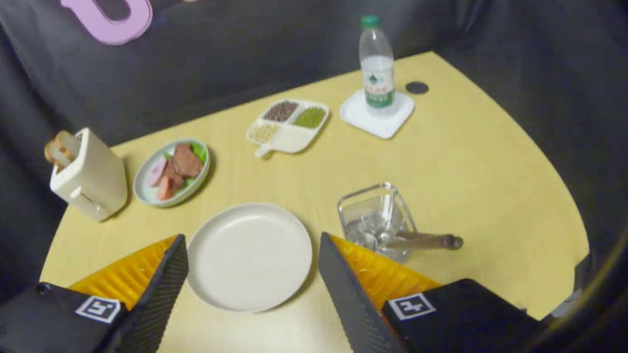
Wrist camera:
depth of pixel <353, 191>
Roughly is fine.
44 cm
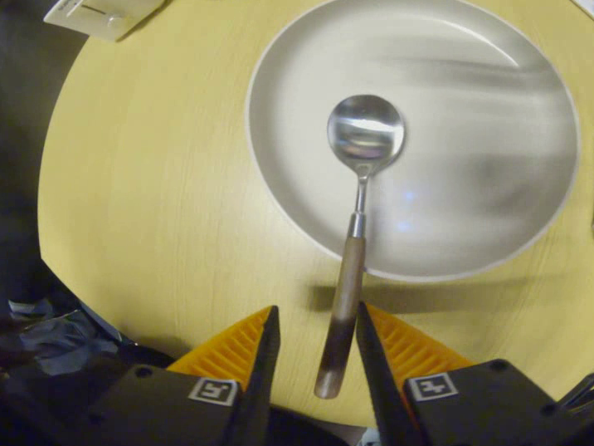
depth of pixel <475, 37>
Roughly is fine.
12 cm
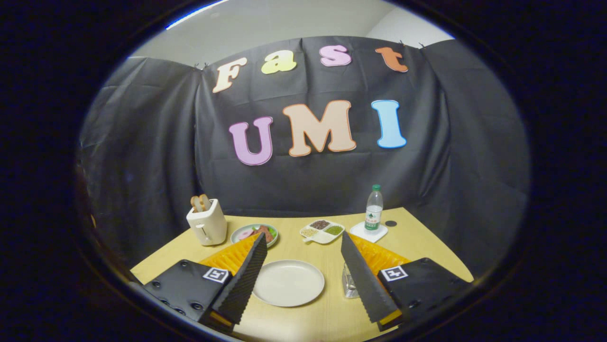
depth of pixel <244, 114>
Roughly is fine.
77 cm
